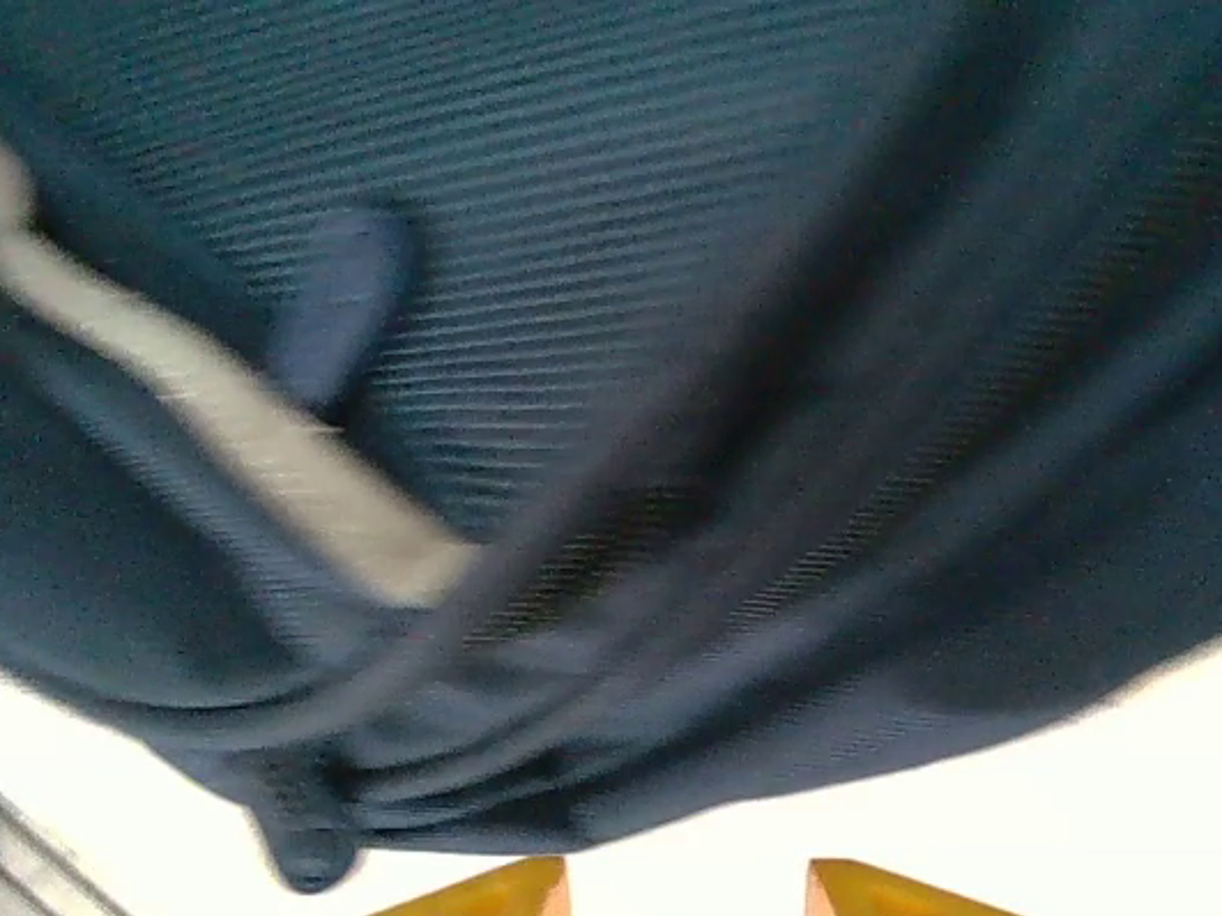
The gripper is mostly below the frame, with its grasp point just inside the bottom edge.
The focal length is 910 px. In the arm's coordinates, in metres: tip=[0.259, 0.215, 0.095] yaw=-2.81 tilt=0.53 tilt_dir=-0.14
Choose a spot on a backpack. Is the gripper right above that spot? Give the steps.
Backpack: pixel (751, 348)
Where the gripper would land: (809, 768)
Error right in the image ≈ 0.002 m
Error up in the image ≈ 0.056 m
Image right, in the arm's axes = (cos(yaw), sin(yaw)) = (cos(-2.81), sin(-2.81)) = (-0.946, -0.326)
Image up, in the arm's axes = (-sin(yaw), cos(yaw)) = (0.326, -0.946)
Move = error right · image right + error up · image up = 0.002 · (-0.946, -0.326) + 0.056 · (0.326, -0.946) = (0.016, -0.054) m
Target = tip + move = (0.259, 0.215) + (0.016, -0.054) = (0.275, 0.161) m
Length of the move = √(0.016² + (-0.054)²) = 0.056 m
Lined up (within 0.02 m)? 0.056 ≥ 0.02, so no
